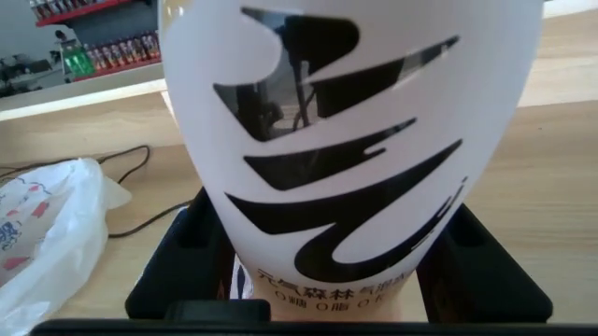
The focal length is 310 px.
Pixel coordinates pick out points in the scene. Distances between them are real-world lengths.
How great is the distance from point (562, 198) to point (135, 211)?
602 millimetres

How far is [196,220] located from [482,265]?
3.08 inches

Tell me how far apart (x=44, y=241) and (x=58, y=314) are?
9.9 centimetres

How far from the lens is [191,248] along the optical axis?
0.265ft

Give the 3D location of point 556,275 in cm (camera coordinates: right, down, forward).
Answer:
(24.3, 10.2, 28.2)

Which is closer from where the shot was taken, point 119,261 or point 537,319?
point 537,319

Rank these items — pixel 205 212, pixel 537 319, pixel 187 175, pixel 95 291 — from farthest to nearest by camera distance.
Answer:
pixel 187 175 → pixel 95 291 → pixel 205 212 → pixel 537 319

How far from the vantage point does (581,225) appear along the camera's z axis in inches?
12.84

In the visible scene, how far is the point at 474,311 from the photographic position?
66 millimetres

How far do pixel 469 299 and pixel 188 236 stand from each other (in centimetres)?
7.3

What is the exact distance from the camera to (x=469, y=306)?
6.8cm

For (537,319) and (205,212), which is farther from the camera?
(205,212)

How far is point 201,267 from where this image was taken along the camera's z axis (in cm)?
7.6

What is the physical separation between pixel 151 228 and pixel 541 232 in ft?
1.638

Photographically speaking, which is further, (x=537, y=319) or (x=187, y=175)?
(x=187, y=175)

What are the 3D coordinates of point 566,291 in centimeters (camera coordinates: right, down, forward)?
(24.0, 11.1, 26.8)

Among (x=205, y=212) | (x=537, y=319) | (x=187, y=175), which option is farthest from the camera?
(x=187, y=175)

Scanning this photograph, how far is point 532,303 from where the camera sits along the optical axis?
0.066 m

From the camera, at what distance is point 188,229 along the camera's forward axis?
87 millimetres

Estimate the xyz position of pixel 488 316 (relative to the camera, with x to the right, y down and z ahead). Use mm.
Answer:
(41, 32, 65)

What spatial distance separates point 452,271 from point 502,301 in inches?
0.48

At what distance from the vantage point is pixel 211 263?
7.7 centimetres

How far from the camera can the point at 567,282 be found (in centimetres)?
27.6
